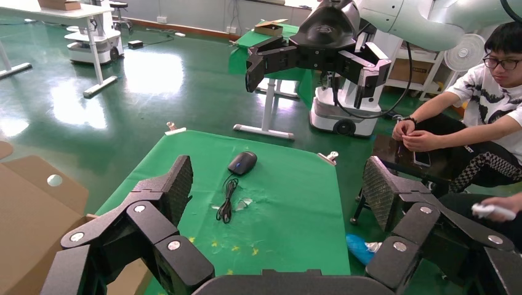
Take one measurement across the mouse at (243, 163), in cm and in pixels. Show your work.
Physical size ≈ 6.1 cm
Opposite edges: (236, 156), (250, 170)
Size in pixels = √((250 - 236)² + (170 - 156)²) = 20 px
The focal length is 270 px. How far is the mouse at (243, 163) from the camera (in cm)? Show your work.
Distance from the camera = focal length · physical size / size in pixels = 270 · 6.1 / 20 = 82.3 cm
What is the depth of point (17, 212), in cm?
43.9
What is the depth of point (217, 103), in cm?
265.8
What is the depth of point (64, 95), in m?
2.530
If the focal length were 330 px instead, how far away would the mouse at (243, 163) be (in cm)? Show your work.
Distance from the camera = focal length · physical size / size in pixels = 330 · 6.1 / 20 = 100.6 cm
